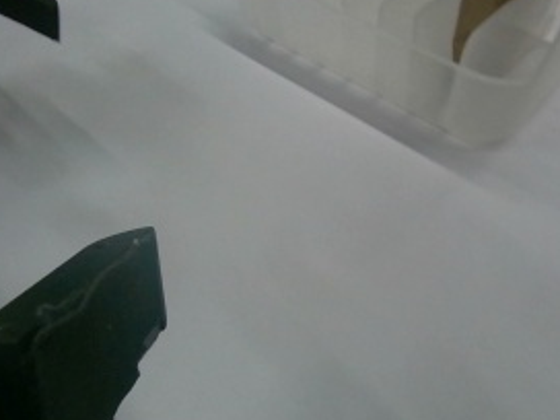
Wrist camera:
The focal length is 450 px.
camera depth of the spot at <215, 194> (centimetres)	24.8
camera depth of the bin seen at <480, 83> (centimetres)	20.2
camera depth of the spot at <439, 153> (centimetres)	24.4
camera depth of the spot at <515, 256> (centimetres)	19.9
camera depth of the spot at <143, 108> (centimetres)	29.8
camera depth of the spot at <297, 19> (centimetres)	28.3
